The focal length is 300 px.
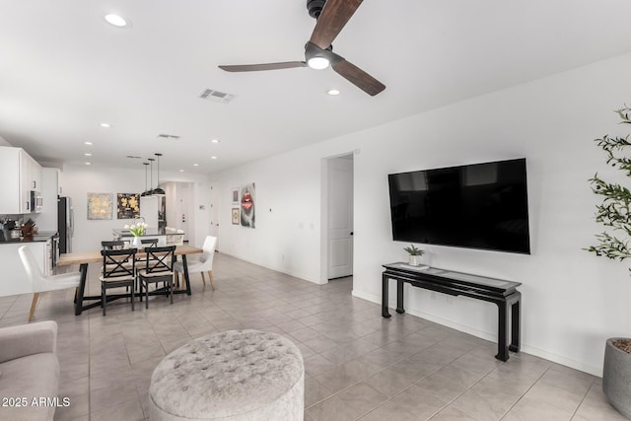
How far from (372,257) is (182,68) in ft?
11.6

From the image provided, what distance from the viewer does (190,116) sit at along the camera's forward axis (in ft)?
13.6

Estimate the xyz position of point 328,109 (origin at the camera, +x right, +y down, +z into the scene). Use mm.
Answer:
(171, -1291, 3914)

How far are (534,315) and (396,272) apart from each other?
146 centimetres

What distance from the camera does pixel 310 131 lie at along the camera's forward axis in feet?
16.4

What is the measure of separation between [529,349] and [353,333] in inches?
70.9

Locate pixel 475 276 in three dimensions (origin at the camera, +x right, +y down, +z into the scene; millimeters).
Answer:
(1800, 742, 3426)

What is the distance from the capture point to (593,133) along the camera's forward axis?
2.72 m

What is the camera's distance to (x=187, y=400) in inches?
60.2

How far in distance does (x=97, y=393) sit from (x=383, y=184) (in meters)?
3.93

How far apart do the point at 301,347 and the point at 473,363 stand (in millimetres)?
1688

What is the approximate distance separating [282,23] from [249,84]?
1109 mm

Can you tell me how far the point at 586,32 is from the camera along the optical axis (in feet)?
7.29

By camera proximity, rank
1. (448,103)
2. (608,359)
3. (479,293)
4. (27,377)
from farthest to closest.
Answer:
(448,103) → (479,293) → (608,359) → (27,377)

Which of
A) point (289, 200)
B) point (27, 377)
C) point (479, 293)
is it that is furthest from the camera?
point (289, 200)

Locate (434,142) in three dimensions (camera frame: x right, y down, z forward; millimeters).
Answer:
(1524, -872, 3910)

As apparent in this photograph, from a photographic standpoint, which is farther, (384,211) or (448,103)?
(384,211)

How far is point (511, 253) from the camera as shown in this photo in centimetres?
323

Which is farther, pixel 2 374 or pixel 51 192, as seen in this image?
pixel 51 192

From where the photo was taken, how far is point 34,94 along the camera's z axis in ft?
10.9

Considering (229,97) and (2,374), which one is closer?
(2,374)

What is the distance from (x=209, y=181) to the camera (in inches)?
423

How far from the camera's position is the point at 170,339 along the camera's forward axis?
135 inches
